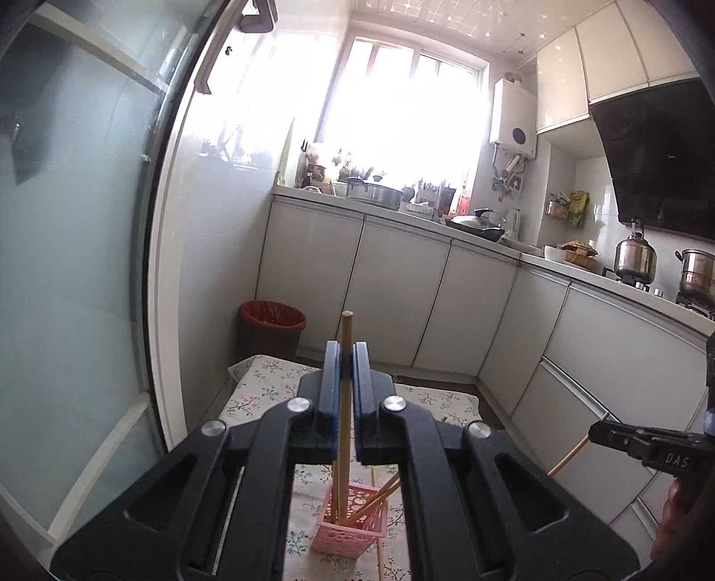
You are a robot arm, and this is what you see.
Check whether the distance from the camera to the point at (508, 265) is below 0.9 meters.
Nope
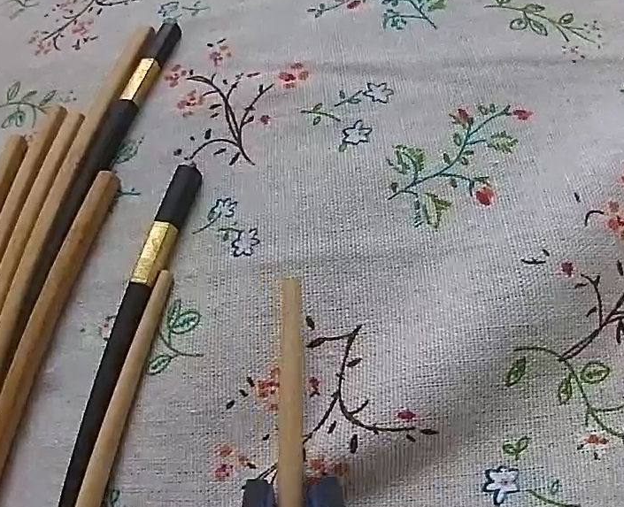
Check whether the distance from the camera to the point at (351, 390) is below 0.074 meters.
Nope
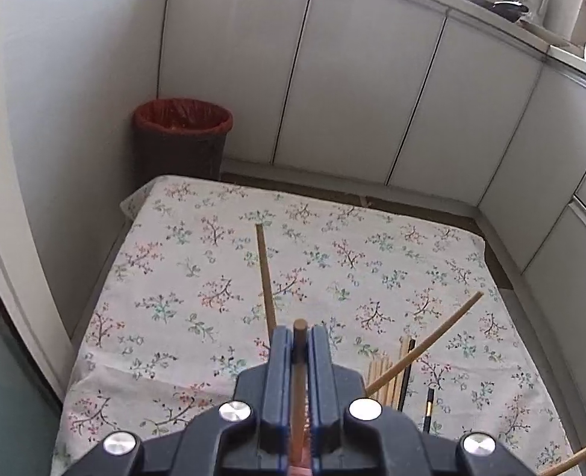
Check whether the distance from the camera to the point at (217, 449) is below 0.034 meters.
Nope
